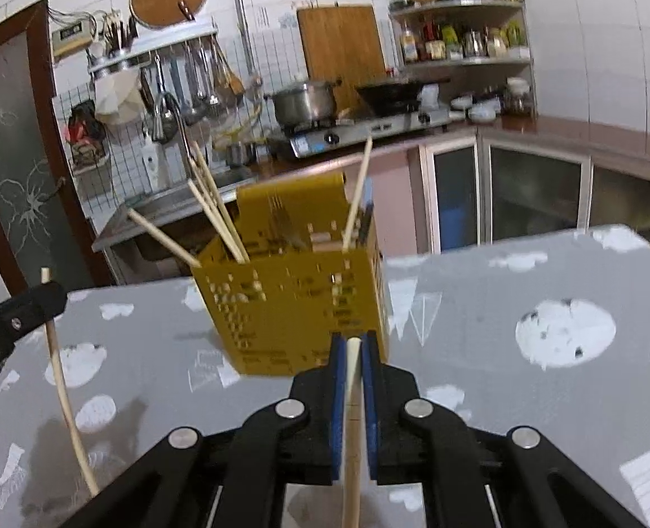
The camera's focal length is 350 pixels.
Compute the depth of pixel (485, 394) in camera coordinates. about 0.248 m
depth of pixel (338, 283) about 0.260 m
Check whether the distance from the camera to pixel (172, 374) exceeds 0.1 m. yep
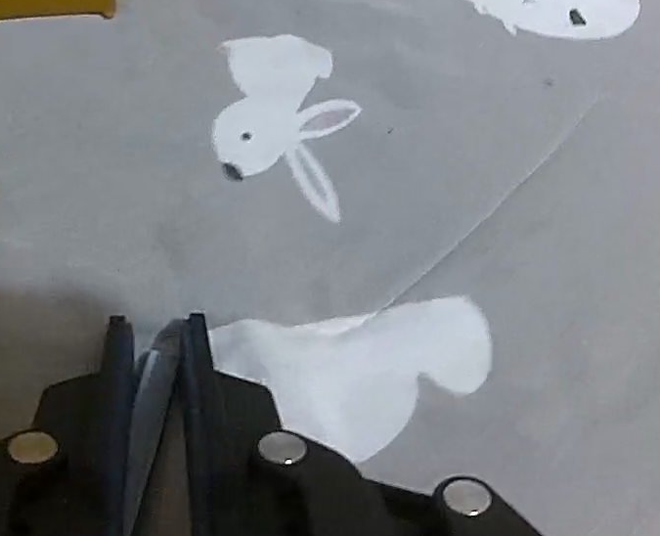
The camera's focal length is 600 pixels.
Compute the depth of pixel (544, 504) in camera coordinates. about 0.127 m
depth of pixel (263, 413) about 0.091 m
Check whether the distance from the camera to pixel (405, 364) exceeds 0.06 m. yep
